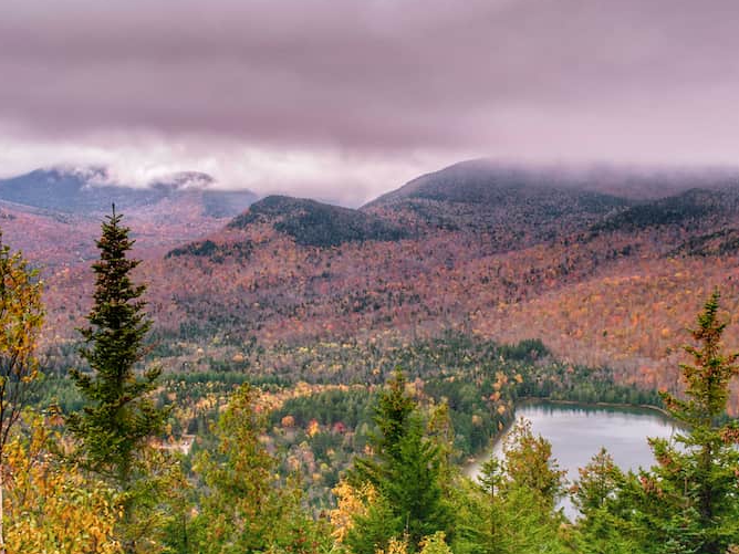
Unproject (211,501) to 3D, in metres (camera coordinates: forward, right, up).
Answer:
(21.63, -5.79, -8.26)

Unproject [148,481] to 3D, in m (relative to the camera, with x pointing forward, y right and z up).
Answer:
(18.07, -6.77, -6.29)

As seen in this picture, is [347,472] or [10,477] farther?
[347,472]

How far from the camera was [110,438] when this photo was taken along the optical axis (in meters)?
17.4

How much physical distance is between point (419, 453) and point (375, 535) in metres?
3.52

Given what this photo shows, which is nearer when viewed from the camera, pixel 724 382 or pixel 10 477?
pixel 10 477

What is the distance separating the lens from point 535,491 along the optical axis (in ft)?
117

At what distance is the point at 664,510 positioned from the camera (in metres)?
19.1

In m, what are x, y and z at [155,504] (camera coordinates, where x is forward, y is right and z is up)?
(18.26, -6.64, -7.08)

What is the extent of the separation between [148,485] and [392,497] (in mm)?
9864

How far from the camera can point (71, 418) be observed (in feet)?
55.9

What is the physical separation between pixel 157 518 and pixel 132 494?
4.15 ft

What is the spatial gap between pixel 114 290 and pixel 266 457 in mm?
8106

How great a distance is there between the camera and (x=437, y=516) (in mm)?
24010

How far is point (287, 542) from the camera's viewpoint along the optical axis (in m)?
19.4

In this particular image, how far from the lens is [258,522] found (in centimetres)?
2062

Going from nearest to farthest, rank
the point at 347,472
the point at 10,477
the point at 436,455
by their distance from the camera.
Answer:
1. the point at 10,477
2. the point at 436,455
3. the point at 347,472

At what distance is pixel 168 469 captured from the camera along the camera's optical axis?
18697 mm

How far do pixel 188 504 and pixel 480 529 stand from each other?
9.96m

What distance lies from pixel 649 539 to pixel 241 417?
1447cm

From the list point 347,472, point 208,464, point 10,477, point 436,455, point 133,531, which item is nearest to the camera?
point 10,477

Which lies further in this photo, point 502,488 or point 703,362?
point 502,488

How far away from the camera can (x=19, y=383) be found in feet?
29.4
